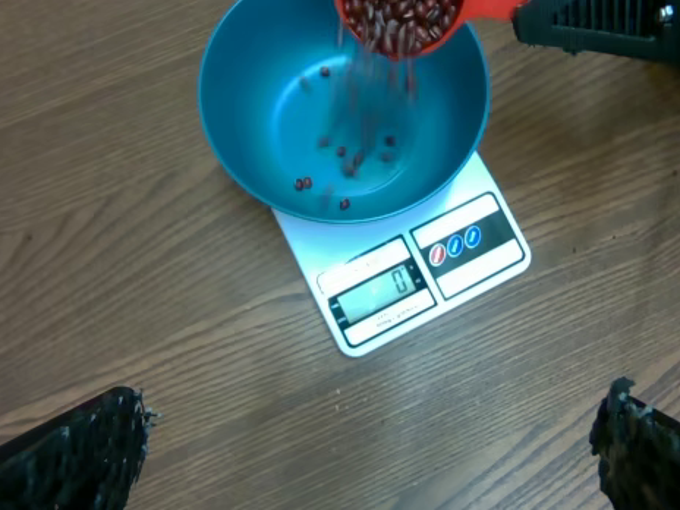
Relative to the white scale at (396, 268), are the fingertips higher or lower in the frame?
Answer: lower
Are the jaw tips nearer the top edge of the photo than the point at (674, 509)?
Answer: yes
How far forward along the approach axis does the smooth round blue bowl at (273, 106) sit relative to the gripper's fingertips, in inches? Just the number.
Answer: 10.7
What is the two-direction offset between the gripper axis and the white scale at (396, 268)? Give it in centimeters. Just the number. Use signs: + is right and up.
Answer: [1.4, -8.8]
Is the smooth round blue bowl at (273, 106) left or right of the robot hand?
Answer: left
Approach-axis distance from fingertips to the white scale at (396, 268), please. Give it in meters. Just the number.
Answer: 0.222
